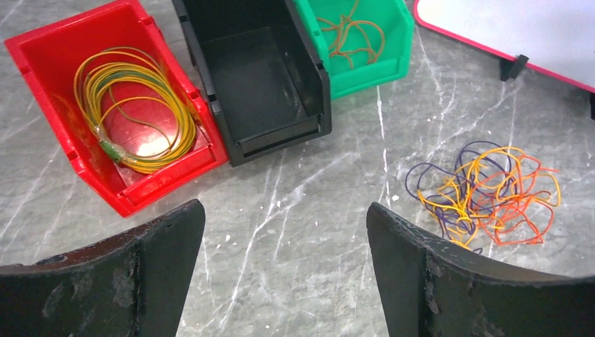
(1) Nearer to camera: the yellow-green coil at pixel x=137, y=105, or the red bin at pixel x=42, y=56?
Solution: red bin
(2) Is pixel x=316, y=245 in excess of 0.2m from the lens?
Solution: Yes.
(3) What's the depth to the green bin at pixel x=365, y=70 (m)? Just the number.
Solution: 0.356
